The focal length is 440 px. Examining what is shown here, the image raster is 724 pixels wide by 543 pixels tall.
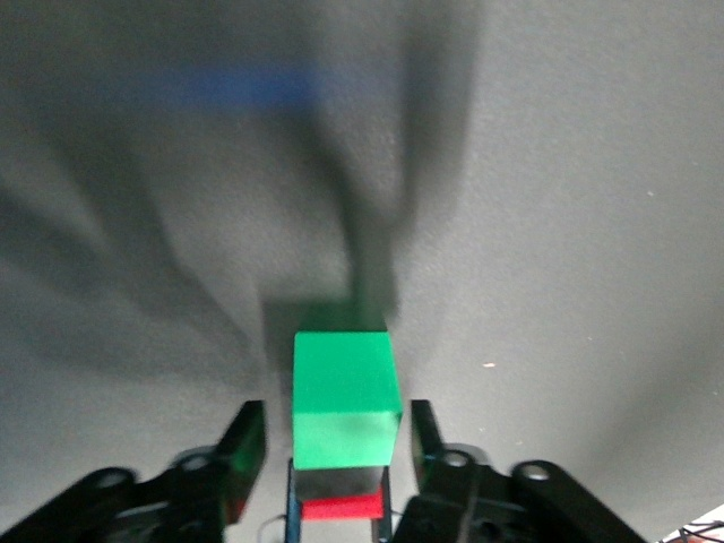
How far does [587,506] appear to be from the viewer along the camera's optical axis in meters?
0.10

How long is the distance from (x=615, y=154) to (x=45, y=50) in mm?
141

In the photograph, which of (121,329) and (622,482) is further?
(622,482)

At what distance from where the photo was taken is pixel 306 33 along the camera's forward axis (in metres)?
0.09

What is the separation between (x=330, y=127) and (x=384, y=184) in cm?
2.3

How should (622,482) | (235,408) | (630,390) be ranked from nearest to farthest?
(235,408)
(630,390)
(622,482)

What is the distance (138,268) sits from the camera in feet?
0.44

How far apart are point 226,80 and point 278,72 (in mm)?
12

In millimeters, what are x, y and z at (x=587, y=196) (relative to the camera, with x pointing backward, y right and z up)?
(-133, 68, 24)

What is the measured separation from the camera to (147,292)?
14.1 centimetres

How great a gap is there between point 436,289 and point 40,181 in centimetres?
12.0

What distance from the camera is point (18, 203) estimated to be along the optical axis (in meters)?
0.11

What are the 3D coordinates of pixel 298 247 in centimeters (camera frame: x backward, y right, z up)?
(-13.4, -2.1, 0.9)

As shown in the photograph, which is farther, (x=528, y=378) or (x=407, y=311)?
(x=528, y=378)

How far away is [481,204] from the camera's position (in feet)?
0.43

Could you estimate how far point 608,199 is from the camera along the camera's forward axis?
0.14 meters

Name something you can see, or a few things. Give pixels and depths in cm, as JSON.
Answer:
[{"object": "black cube", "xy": [339, 484], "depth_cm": 16.6}, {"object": "green cube", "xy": [345, 389], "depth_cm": 13.9}, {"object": "red cube", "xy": [339, 510], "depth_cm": 17.3}]

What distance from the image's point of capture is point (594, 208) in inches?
5.39
